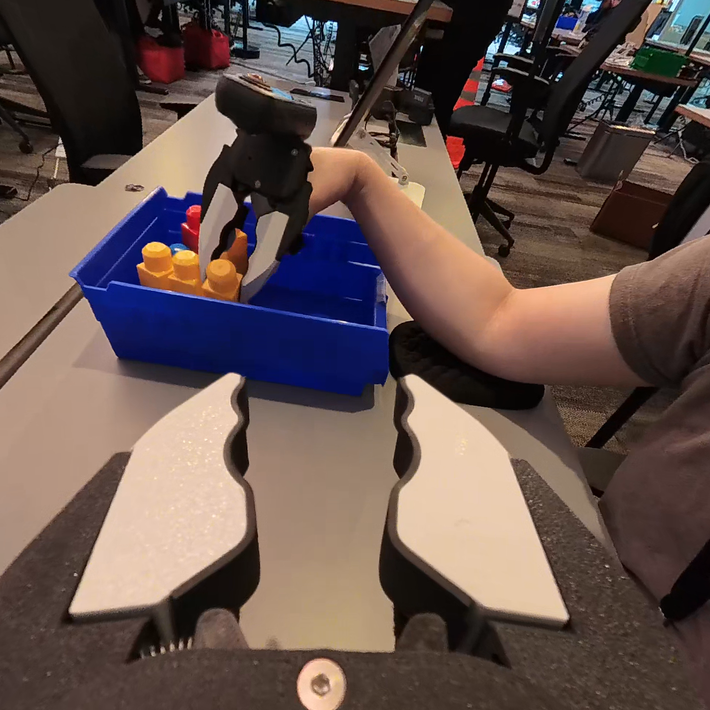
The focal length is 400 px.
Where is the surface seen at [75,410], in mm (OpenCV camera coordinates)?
(-263, 52, 353)

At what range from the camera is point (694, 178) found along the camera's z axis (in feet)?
4.530

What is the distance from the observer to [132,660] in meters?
0.048

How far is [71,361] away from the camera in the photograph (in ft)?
1.299

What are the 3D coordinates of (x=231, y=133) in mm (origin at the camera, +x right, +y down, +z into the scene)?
(-332, -571, 1116)

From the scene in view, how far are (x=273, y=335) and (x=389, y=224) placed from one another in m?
0.177

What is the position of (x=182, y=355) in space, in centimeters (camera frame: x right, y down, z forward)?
(-17.8, 0.2, 40.1)

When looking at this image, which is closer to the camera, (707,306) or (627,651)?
(627,651)

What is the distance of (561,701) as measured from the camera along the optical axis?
49 mm

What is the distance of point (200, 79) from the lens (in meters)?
4.251

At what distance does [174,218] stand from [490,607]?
0.559 meters

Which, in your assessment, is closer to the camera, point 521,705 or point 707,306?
point 521,705

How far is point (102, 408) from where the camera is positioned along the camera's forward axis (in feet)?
1.184

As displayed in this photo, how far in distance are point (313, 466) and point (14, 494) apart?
239mm

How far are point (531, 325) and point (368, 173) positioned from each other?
22.5 cm

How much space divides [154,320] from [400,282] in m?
0.259

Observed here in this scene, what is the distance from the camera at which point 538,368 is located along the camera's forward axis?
0.429 m

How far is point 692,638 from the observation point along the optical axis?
0.271 metres

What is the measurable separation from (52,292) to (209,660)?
0.560 metres

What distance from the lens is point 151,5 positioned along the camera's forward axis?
12.483 ft
